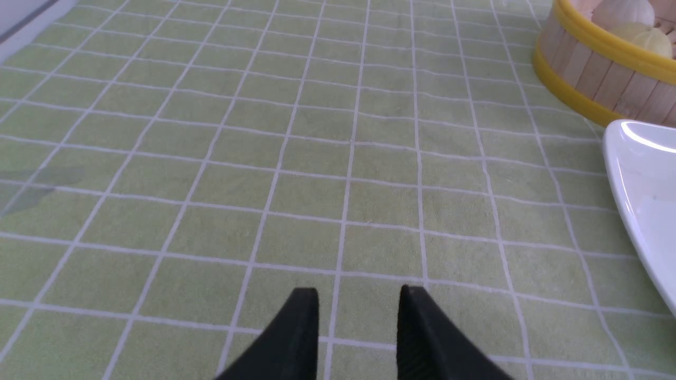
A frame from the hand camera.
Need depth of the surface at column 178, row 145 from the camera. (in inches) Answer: Close to 12.9 in.
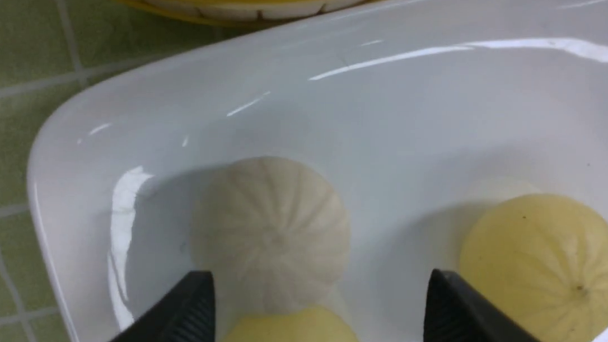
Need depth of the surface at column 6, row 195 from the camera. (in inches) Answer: Close to 6.9 in.
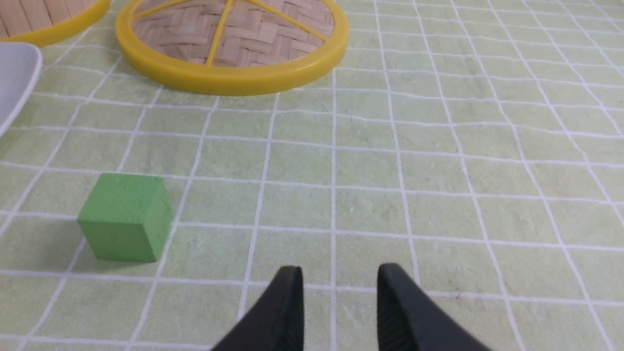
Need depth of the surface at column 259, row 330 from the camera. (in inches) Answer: Close to 3.3 in.
